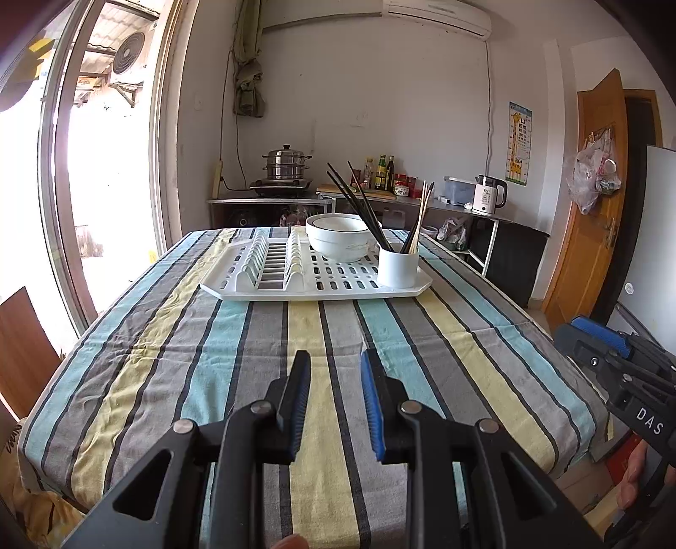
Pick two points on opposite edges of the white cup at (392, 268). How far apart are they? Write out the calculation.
Real span ≈ 6.5 cm
Opposite edges: (378, 267), (417, 270)
Apparent span = sqrt((417 - 378)^2 + (270 - 267)^2) = 39 px
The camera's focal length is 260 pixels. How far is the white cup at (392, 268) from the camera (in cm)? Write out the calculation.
Distance = focal length * real span / apparent span = 260 * 6.5 / 39 = 43.3 cm
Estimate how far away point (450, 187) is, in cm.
153.2
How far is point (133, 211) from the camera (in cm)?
118.5
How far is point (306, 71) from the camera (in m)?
1.351
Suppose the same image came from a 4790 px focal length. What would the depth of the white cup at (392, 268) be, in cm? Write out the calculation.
Distance = focal length * real span / apparent span = 4790 * 6.5 / 39 = 798.3 cm
